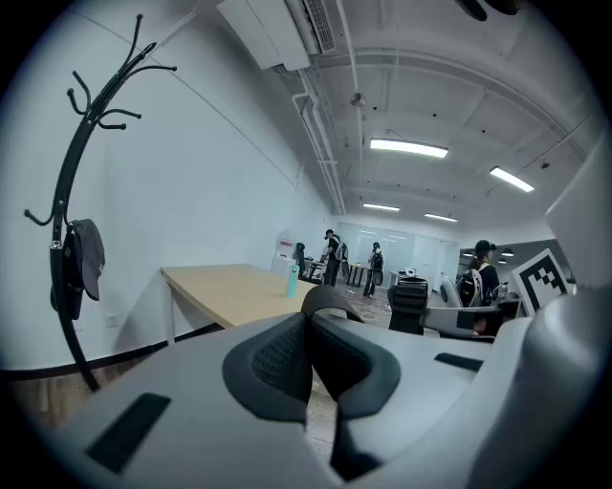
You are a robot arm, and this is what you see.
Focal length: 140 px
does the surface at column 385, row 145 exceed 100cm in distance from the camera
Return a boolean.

True

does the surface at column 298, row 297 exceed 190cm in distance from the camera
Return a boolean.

False

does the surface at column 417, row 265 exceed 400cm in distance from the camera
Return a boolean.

True

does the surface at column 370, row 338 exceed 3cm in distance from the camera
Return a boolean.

True

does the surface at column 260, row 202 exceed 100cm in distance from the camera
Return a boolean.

True

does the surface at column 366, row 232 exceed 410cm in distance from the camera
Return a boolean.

True

